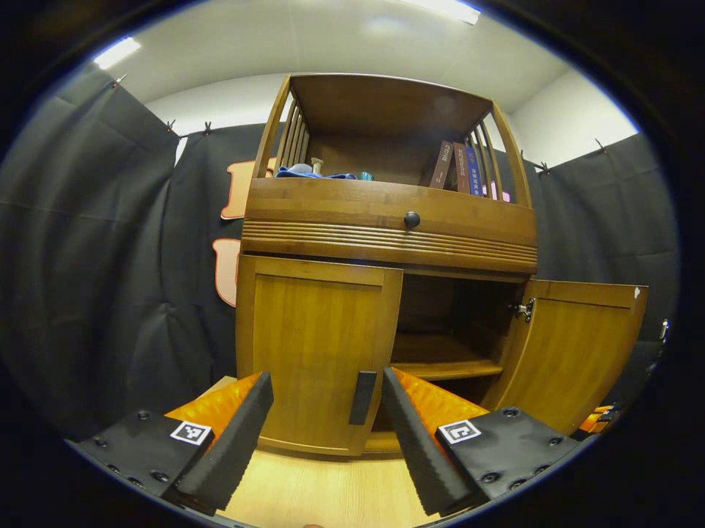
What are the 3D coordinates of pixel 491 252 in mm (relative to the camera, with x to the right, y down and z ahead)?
(241, -22, 354)

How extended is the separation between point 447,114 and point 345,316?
0.731 m

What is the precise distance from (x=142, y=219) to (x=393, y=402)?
1122 mm

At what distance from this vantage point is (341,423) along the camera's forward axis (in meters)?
0.380

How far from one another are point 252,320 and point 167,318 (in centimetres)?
78.6

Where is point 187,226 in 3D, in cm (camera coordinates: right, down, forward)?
(-75.1, -19.9, 87.3)

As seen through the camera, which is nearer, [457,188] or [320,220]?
[320,220]

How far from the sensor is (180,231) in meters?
0.852

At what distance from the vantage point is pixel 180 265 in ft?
2.798

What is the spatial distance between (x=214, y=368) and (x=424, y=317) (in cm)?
100.3

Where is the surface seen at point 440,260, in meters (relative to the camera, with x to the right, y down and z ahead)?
(0.139, -0.006, 0.354)

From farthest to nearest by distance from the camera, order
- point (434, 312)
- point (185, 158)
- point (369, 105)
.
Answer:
1. point (185, 158)
2. point (434, 312)
3. point (369, 105)

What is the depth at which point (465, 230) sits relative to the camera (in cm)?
35.4

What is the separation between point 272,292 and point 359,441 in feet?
1.415

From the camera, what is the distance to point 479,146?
1.817 ft

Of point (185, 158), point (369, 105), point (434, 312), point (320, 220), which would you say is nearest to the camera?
point (320, 220)

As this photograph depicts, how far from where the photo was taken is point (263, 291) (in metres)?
0.372

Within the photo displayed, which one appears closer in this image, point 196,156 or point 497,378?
point 497,378

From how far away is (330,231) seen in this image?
0.363m

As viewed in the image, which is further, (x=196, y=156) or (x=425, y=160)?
(x=196, y=156)

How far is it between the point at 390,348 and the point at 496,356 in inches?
10.36

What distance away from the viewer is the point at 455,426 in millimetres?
68

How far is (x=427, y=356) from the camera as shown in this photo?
484 millimetres
